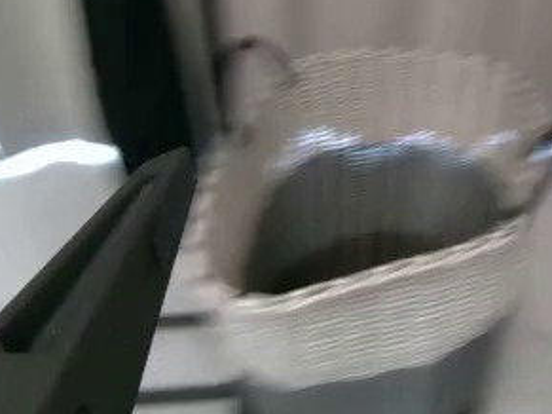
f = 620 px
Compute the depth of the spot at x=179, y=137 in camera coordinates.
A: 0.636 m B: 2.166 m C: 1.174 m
A: 0.636 m
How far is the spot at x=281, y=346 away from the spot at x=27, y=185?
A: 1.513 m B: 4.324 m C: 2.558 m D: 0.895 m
D: 0.895 m
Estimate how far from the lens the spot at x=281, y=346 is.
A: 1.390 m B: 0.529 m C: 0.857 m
B: 0.529 m
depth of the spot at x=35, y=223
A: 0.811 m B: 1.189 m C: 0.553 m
B: 1.189 m
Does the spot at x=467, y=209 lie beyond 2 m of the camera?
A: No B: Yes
A: No
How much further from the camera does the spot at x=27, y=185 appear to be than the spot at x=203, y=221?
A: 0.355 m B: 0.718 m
B: 0.718 m
